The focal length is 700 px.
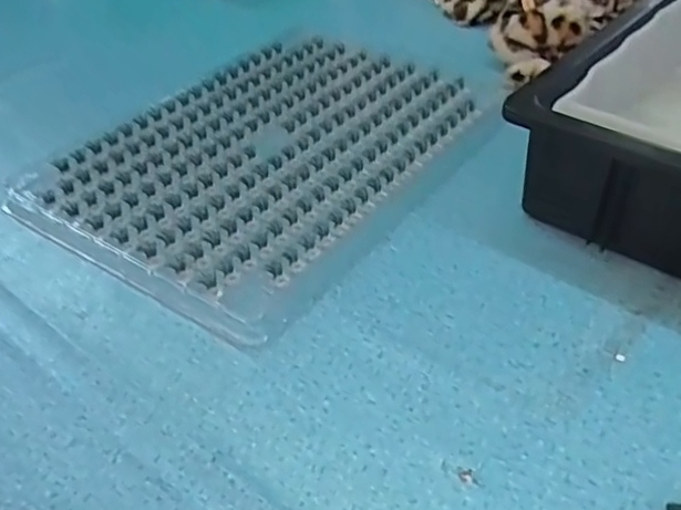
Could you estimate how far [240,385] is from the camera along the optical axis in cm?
39.5

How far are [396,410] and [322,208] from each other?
7.20 inches

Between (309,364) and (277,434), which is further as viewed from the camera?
(309,364)

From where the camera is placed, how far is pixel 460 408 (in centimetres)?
38.3

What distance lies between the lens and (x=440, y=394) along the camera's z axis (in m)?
0.39

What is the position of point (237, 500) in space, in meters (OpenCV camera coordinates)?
(-0.050, 0.119, 0.338)

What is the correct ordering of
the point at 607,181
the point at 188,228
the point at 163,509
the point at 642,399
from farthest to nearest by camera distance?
the point at 188,228 → the point at 607,181 → the point at 642,399 → the point at 163,509

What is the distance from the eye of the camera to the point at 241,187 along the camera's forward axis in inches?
21.15

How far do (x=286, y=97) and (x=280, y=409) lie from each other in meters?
0.35

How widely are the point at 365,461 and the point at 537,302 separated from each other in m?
0.16

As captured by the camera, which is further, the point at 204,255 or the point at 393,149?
the point at 393,149

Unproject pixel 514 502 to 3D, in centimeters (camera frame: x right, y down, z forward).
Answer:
(8.4, 12.0, 34.0)

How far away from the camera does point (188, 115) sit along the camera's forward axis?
627 millimetres

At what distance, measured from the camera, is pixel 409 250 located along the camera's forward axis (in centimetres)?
48.8

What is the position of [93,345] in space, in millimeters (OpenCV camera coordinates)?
(-148, 55, 417)

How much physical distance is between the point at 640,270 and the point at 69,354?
1.200ft

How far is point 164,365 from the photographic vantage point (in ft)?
1.33

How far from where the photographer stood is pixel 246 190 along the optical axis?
0.53 m

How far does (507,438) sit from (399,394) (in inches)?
2.44

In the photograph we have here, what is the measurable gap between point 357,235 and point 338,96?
0.20m

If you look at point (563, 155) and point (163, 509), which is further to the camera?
point (563, 155)

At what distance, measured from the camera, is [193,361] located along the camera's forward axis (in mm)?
412

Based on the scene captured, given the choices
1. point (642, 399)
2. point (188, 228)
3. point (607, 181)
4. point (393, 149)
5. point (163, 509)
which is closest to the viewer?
point (163, 509)
